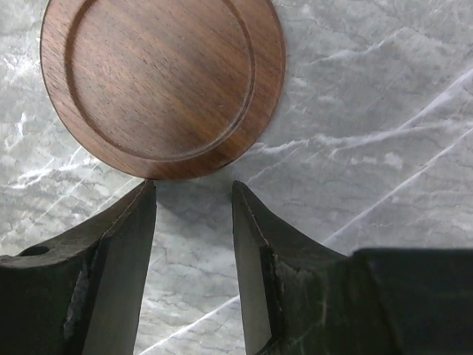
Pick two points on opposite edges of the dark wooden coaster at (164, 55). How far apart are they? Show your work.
Physical span ≈ 8.7 cm
Opposite edges: (41, 57), (284, 57)
Apparent span = 284 - 41 = 243 px
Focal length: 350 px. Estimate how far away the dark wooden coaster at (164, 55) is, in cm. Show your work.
Depth = focal length × physical span / apparent span = 350 × 8.7 / 243 = 12.5 cm
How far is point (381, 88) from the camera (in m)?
0.13
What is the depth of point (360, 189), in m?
0.15
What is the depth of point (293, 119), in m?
0.14
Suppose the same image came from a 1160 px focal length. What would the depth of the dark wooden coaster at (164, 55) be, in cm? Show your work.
Depth = focal length × physical span / apparent span = 1160 × 8.7 / 243 = 41.5 cm
